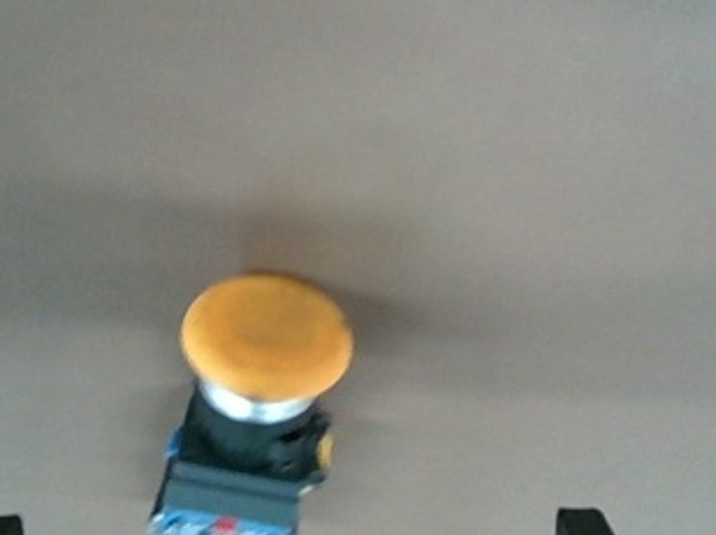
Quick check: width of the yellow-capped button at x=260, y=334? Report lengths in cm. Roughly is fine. 4 cm
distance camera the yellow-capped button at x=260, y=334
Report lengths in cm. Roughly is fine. 20 cm
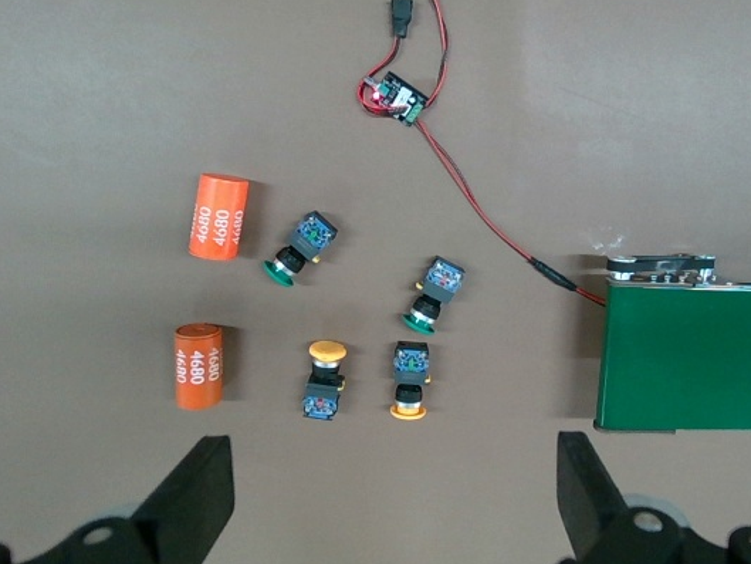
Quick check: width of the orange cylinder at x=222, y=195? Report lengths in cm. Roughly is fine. 5 cm
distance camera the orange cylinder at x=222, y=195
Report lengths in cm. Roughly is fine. 53 cm
